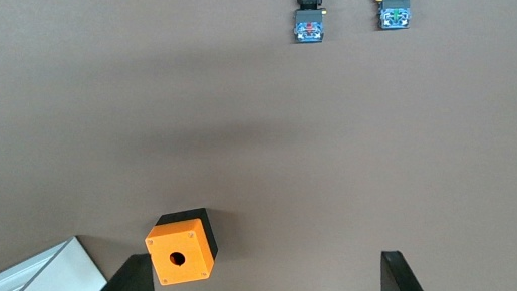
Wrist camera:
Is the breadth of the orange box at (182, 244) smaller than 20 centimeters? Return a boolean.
True
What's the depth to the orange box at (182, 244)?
It's 52.5 centimeters away.
